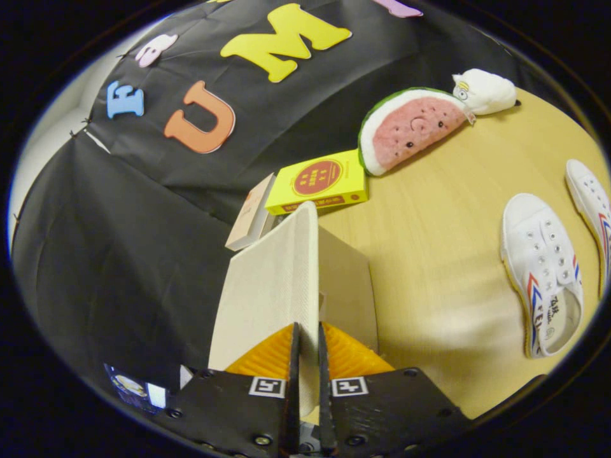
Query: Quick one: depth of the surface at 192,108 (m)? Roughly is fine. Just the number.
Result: 0.60
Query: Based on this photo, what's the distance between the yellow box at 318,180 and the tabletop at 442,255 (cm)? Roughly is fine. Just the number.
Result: 35
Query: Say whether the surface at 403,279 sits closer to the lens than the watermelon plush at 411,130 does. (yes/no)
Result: Yes
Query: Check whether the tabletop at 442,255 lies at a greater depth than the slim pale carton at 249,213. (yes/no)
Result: No
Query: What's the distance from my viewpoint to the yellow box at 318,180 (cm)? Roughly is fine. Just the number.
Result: 50
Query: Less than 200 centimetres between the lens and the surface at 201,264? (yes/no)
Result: Yes
